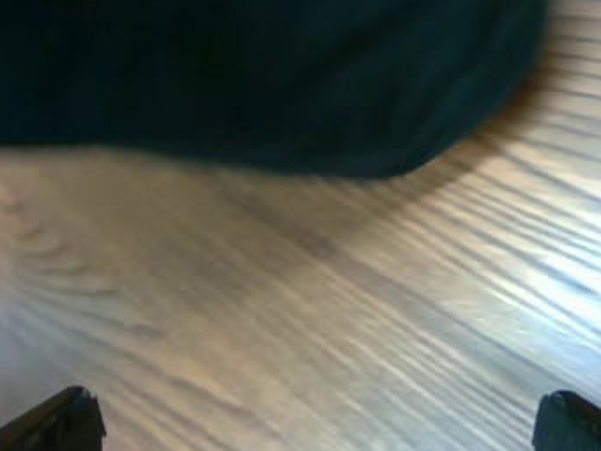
From where this photo was taken, how far away is the spot at (227,294)?
roughly 30.0 cm

Could you estimate how far the spot at (580,377) is from the camera?
roughly 20.2 cm

How far off is the spot at (227,294) from the spot at (538,278)?
roughly 15.4 cm

Answer this for the image: the spot at (87,381) closer to the camera than the spot at (552,174)?
no

Quick one: depth of the spot at (182,190)?
roughly 33.1 cm

At what distance from the camera does the spot at (538,278) appear?
roughly 21.4 cm

How far away does the spot at (478,271) sit from the point where this was shot?
roughly 22.8 cm

